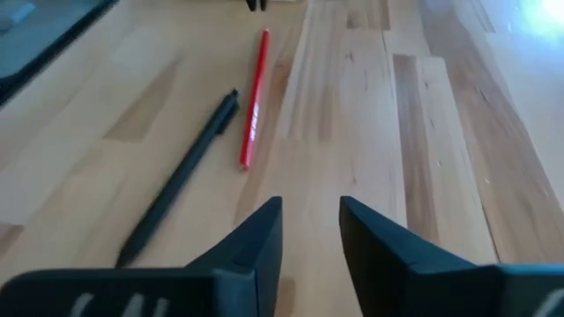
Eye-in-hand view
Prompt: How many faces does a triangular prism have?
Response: Five

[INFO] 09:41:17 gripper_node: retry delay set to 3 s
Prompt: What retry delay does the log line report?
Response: 3 s

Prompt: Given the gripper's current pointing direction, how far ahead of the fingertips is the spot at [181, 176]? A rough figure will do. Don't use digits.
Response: seven centimetres

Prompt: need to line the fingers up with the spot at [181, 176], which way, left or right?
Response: left

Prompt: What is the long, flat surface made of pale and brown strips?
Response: A wooden tabletop

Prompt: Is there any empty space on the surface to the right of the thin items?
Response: Yes, the surface to their right is mostly bare.

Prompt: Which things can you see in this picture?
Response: A red stick, a dark stick-like object, a wooden surface and two dark gripper fingers.

